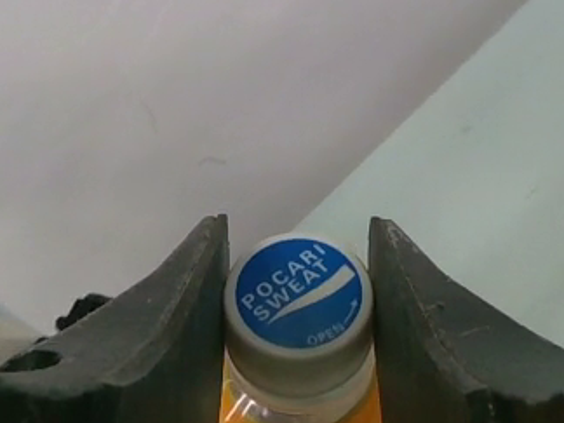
> What distance is the point at (127, 275) from the camera at in centimeters? Reply in plain English.
Around 88.8 cm.
> How far is the point at (277, 2) located from the blue Pocari Sweat cap at pixel (298, 298) in centimeters? Reply in plain English.
That's roughly 69.8 cm.
> Depth reading at the blue Pocari Sweat cap at pixel (298, 298) in centimeters? Reply in plain English.
Somewhere near 13.2 cm.
> Estimate depth: the point at (114, 68). In centimeters, please. Reply in plain English.
Roughly 76.7 cm from the viewpoint.
